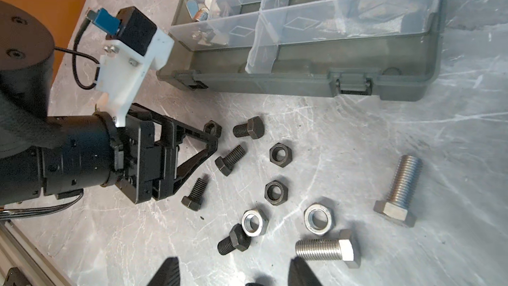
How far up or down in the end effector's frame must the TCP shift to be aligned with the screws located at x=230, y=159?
Down by 6.2 cm.

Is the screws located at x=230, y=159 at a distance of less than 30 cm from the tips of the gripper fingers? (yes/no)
Yes.

